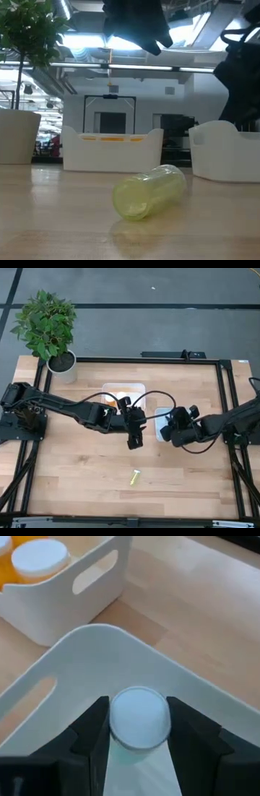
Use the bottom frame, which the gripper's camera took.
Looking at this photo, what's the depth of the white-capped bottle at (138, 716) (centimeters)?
9.8 cm.
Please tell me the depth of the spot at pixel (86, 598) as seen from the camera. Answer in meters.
0.207 m.
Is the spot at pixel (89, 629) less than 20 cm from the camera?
Yes.
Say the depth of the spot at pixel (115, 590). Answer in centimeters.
24.7 cm.
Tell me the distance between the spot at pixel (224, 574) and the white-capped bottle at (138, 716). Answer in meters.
0.271 m.
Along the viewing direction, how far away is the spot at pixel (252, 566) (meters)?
0.315 m.
